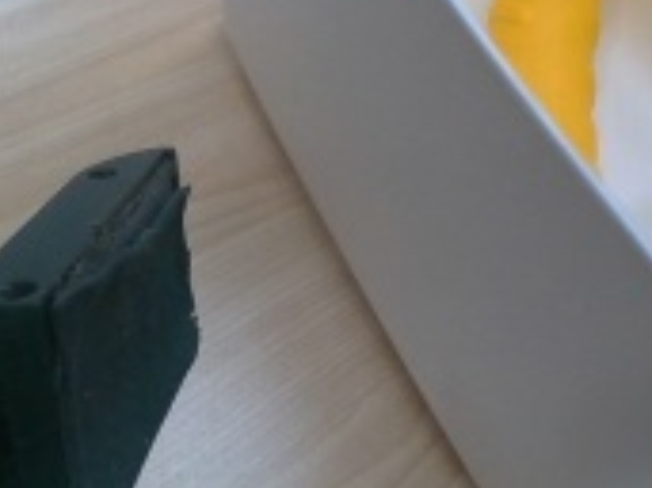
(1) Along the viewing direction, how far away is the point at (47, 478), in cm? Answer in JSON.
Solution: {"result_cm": 7.8}
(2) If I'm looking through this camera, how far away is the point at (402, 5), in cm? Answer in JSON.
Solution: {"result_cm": 17.3}
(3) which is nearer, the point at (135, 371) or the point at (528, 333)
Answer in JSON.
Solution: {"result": "point at (135, 371)"}
